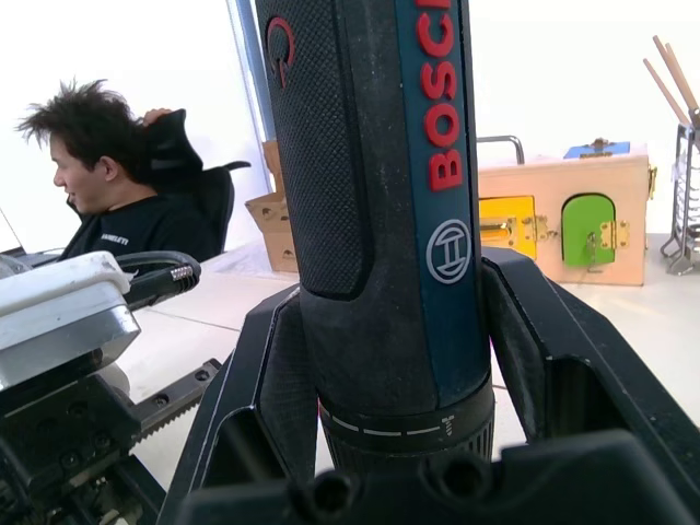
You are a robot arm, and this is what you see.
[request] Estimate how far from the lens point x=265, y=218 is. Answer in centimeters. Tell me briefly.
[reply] The camera sees point x=265, y=218 at a depth of 58.3 cm.
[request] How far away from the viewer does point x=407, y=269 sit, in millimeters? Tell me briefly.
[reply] From the viewpoint of this photo, point x=407, y=269 is 68 mm away.
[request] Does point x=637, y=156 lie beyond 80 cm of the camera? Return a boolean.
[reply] False
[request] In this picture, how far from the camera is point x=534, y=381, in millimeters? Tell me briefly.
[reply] In this image, the depth of point x=534, y=381 is roughly 64 mm.
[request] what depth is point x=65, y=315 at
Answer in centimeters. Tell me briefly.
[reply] Seen from the camera, point x=65, y=315 lies at a depth of 10.3 cm.
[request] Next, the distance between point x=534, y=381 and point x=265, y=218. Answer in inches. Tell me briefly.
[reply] Taking depth into account, point x=534, y=381 and point x=265, y=218 are 21.4 in apart.
